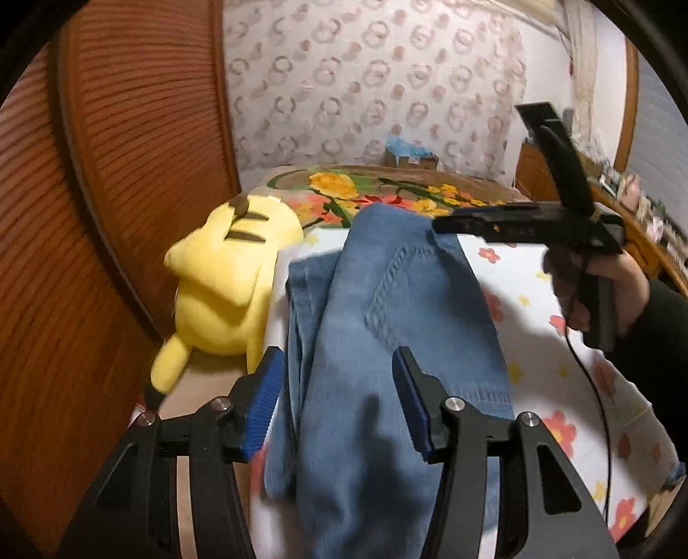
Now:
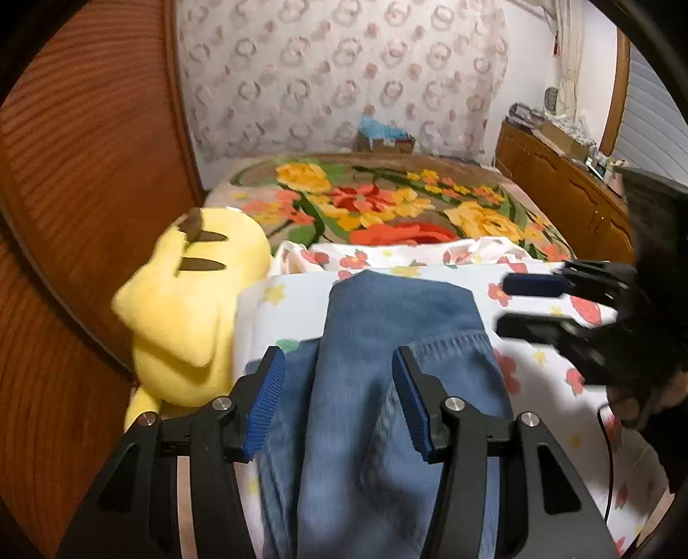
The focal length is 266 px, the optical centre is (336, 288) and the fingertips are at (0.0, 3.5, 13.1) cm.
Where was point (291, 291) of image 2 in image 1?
[323, 238]
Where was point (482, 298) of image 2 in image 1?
[473, 257]
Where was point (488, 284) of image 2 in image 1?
[479, 247]
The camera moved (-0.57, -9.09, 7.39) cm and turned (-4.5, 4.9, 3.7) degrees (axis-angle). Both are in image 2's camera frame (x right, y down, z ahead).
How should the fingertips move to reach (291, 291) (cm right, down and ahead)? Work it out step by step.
Same point in image 1: (323, 238)
Lens distortion: small
Without the rotation = (323, 238) rotated by (4.5, -4.9, -3.7) degrees = (296, 217)
Disparity in y = 217 - 291 = -74 px
Pixels from centre = 217 - 288 = -71 px
Depth = (focal length * move down - pixels from centre * move ahead) / disparity = (266 * (-9.09) - (-71) * 7.39) / (-74) = (-2417.94 - (-524.69)) / (-74) = -1893.25 / (-74) = 25.6 cm
Right of the camera = (x - centre x) * depth / focal length = (291 - 336) * 25.6 / 266 = -4.3 cm
Down from the camera = (y - centre y) * depth / focal length = (291 - 288) * 25.6 / 266 = 0.3 cm
From the fingertips = (right, down, depth) - fingertips = (-4.3, 0.3, 25.6) - (0.0, 3.5, 13.1) = (-4.3, -3.2, 12.5) cm
Between the fingers? no
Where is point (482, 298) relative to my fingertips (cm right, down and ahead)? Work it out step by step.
Same point in image 1: (473, 257)
Lens distortion: too large to triangulate
Estimated depth: about 24.8 cm
Right of the camera: about 15.2 cm
Down from the camera: about 1.0 cm
From the fingertips = (right, down, depth) - fingertips = (15.2, 1.0, 24.8) - (0.0, 3.5, 13.1) = (15.2, -2.5, 11.7) cm
Between the fingers? no
